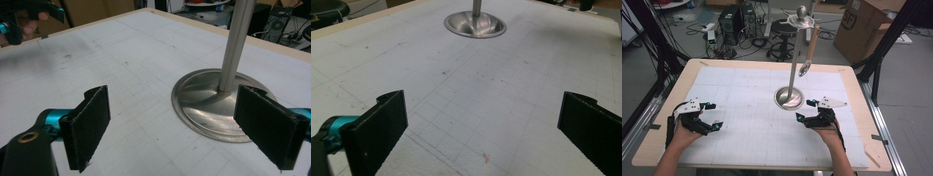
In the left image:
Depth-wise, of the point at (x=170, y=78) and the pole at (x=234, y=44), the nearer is the pole at (x=234, y=44).
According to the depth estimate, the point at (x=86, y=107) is 0.07 m from the camera.
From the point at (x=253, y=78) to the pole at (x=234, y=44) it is 0.12 m.
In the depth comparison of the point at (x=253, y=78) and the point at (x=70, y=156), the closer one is the point at (x=70, y=156).
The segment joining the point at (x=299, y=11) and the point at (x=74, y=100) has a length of 3.09 m.
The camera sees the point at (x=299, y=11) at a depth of 2.21 m.
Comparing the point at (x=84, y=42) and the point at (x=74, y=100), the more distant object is the point at (x=84, y=42).
